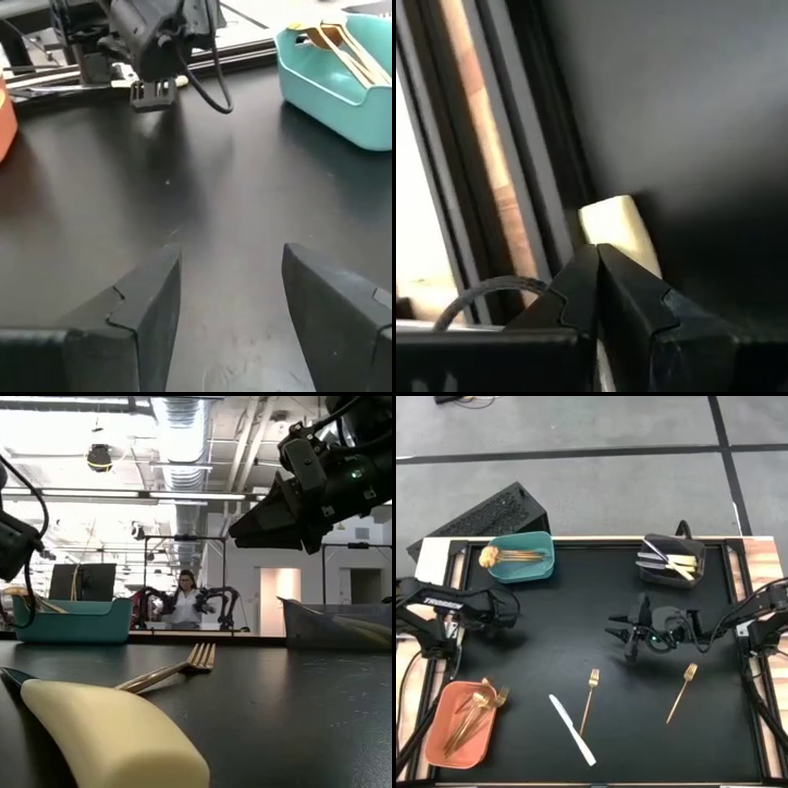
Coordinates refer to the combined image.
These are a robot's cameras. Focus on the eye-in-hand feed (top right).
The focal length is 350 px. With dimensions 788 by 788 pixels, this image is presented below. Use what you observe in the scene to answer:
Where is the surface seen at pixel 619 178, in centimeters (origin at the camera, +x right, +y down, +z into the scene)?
(0.8, -0.6, 11.0)

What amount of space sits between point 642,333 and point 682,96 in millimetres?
63

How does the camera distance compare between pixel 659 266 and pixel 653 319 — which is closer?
pixel 653 319

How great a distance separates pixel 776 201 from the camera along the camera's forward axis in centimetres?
8.8

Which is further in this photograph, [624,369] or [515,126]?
[515,126]

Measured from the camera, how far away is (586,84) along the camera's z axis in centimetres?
11.2

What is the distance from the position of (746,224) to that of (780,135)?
2.3 centimetres

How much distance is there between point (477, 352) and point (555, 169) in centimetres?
7.7

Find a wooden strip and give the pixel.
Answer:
(498, 186)

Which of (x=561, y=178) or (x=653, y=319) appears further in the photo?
(x=561, y=178)

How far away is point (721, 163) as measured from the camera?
0.10 m

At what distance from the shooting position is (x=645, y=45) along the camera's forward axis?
0.327 feet

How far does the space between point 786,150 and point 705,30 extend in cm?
3.6

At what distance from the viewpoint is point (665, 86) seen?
0.10 m

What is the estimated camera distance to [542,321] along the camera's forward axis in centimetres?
6.1

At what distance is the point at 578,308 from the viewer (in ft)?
0.21

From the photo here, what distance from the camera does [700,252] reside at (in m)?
0.10

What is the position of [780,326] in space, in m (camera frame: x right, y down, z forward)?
(0.048, 0.033, 0.093)
